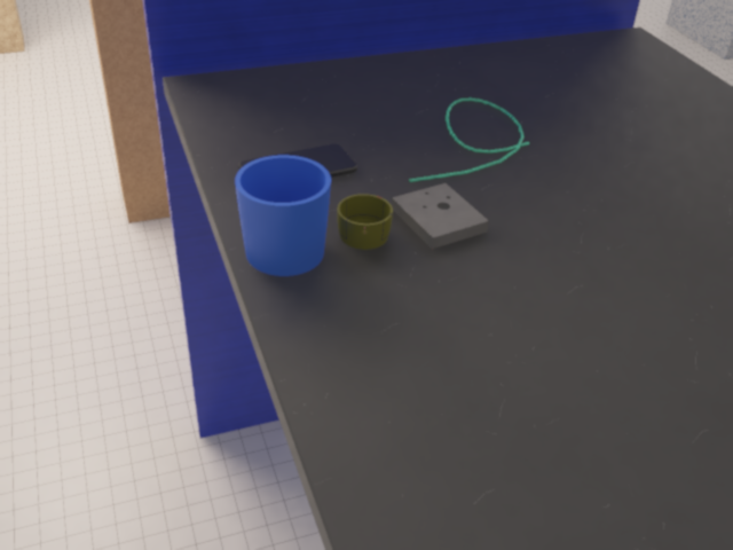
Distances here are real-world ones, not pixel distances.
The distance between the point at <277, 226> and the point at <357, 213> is 15.1 cm.
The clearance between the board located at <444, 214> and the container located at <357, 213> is 2.6 cm.
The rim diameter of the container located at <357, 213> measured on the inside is 5.8 cm.
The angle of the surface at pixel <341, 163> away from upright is 89°.
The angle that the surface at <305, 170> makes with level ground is 87°.
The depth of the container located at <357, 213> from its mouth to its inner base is 3.2 cm.
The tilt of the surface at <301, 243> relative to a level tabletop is 86°.
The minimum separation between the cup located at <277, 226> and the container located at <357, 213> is 1.8 cm.
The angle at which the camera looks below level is 38°.
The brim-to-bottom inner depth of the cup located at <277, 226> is 9.0 cm.
